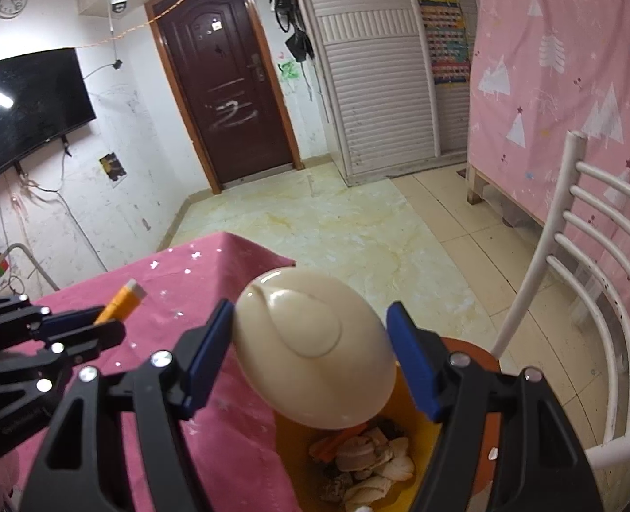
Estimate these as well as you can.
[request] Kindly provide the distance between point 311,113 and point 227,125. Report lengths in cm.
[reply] 75 centimetres
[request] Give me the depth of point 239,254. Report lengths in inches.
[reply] 14 inches
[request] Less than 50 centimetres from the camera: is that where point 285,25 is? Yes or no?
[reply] no
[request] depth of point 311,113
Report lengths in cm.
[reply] 210 centimetres
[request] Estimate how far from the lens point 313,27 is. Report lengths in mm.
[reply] 1197 millimetres
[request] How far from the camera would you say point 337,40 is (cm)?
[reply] 127 centimetres
